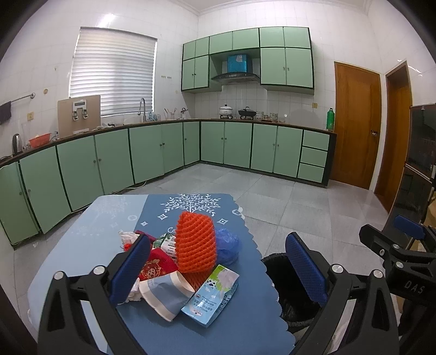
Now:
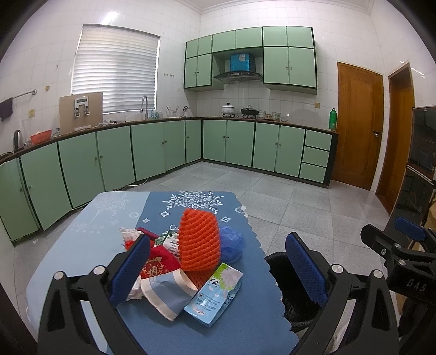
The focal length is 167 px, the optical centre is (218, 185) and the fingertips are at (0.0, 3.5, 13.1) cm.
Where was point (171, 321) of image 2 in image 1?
[169, 321]
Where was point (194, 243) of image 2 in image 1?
[190, 245]
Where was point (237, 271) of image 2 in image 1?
[233, 272]
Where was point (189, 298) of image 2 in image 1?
[187, 299]
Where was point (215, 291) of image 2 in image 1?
[211, 292]
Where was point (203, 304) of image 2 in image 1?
[200, 305]
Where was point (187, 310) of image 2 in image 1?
[185, 311]
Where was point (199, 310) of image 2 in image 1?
[196, 311]
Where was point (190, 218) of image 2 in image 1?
[186, 221]
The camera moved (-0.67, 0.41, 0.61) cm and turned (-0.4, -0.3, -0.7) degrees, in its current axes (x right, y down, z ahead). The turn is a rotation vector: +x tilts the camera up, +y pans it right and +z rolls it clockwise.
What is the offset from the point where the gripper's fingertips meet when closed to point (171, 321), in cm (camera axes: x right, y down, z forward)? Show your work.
Same point in image 1: (169, 321)
Lens distortion: too large to triangulate
Estimated depth ~ 19.5 cm
Right of the camera ~ -7.5 cm
Down from the camera ~ 21.7 cm
From the fingertips = (right, down, depth) - fingertips = (-7.5, 21.7, 19.5) - (0.0, 3.5, 13.1) = (-7.5, 18.2, 6.4) cm
Would closing now pinch that exact spot? no
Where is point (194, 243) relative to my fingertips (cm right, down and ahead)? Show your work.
Same point in image 1: (190, 245)
Lens distortion: small
Without the rotation = (190, 245) rotated by (0.4, 0.3, 0.7) degrees = (190, 243)
Disparity in x = 190 - 194 = -4 px, too small to triangulate
Estimated depth ~ 26.7 cm
Right of the camera ~ -4.0 cm
Down from the camera ~ 9.6 cm
From the fingertips = (right, down, depth) - fingertips = (-4.0, 9.6, 26.7) - (0.0, 3.5, 13.1) = (-4.0, 6.1, 13.6) cm
Would closing now pinch that exact spot? no
